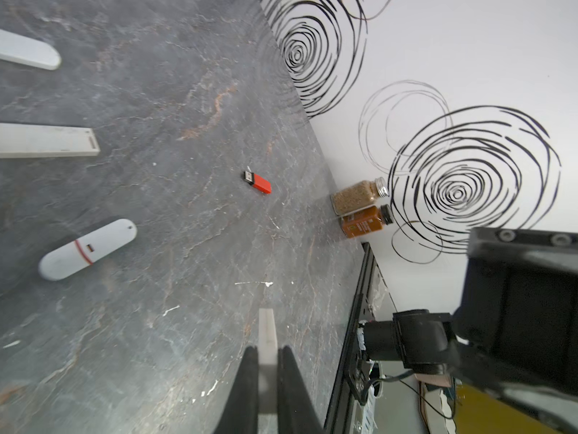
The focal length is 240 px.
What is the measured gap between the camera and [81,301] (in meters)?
0.14

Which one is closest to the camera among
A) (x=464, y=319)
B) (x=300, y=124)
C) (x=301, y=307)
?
(x=464, y=319)

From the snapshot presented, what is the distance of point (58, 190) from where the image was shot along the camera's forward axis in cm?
14.8

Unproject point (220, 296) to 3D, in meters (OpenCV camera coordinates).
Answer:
(-0.069, 0.074, 0.236)

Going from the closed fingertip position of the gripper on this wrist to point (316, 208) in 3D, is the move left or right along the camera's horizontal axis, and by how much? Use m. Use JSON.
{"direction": "right", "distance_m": 0.062}

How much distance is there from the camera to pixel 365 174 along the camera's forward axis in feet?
2.22

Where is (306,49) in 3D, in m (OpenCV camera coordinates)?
(0.042, -0.393, 0.620)

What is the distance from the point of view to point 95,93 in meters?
0.19

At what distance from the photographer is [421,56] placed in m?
0.55

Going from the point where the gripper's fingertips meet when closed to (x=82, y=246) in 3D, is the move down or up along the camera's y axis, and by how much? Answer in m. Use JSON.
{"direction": "up", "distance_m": 0.033}

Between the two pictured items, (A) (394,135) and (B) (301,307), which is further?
(A) (394,135)

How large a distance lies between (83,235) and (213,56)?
0.30m

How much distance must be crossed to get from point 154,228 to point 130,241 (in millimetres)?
23

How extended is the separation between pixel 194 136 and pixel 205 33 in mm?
179

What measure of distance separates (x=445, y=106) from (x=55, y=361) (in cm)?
71.2

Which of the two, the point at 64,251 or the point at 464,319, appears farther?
the point at 464,319

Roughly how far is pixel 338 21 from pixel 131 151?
1.927ft

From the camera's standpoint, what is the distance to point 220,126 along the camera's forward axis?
31.2 cm

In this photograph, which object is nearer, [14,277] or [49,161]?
[14,277]

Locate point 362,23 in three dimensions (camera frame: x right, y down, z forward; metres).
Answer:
(0.161, -0.406, 0.567)

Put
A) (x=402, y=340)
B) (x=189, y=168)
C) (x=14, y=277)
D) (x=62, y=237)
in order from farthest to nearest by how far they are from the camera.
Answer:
(x=402, y=340)
(x=189, y=168)
(x=62, y=237)
(x=14, y=277)

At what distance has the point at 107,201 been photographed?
17.2cm

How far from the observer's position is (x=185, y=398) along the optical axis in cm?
18.1

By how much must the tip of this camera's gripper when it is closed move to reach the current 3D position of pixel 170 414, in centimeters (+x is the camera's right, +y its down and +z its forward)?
(-7.8, 8.4, 7.5)

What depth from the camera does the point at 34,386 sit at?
116mm

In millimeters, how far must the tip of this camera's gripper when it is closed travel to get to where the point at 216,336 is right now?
149

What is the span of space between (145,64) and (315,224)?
13.59 inches
